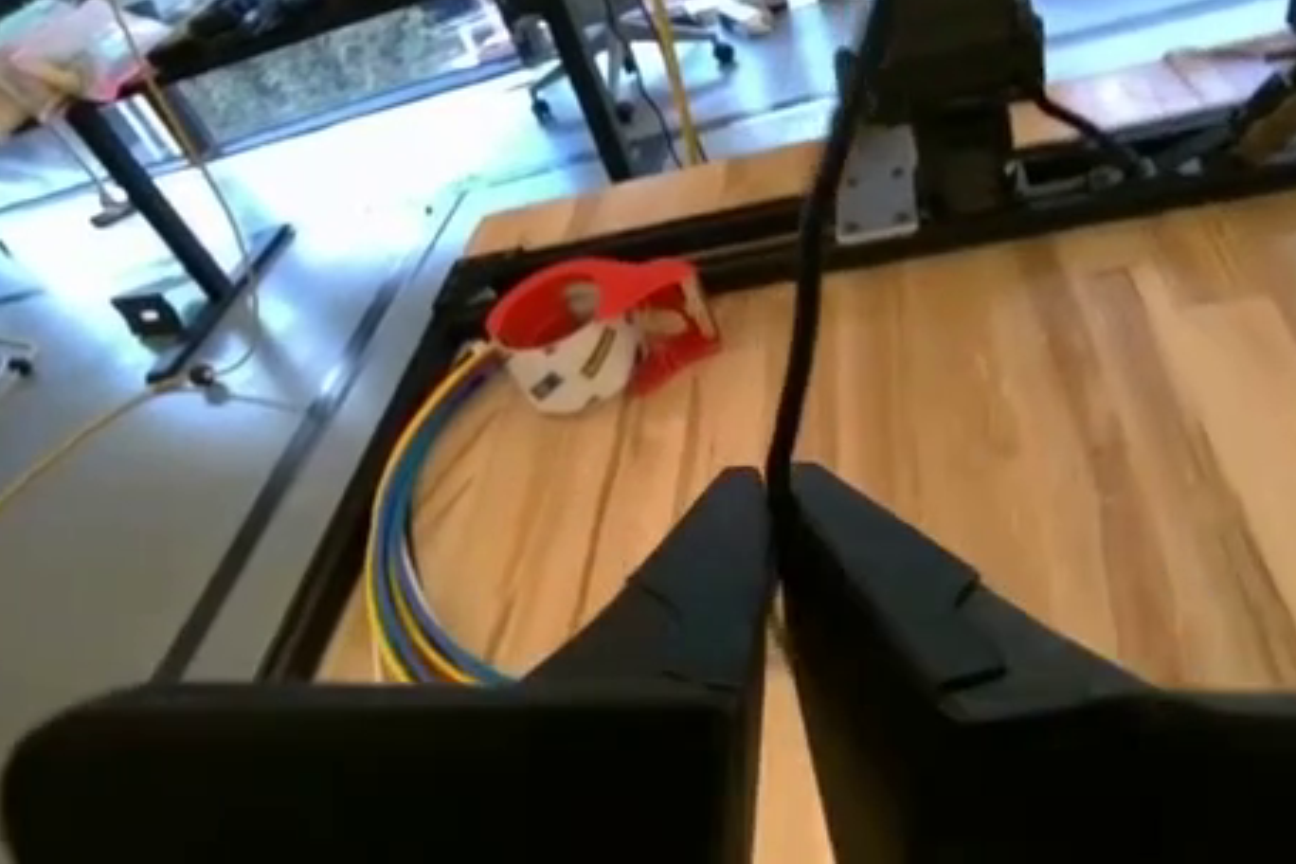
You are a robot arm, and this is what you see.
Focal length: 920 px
the red tape dispenser located at x=601, y=325 span across (inches) = 4.8
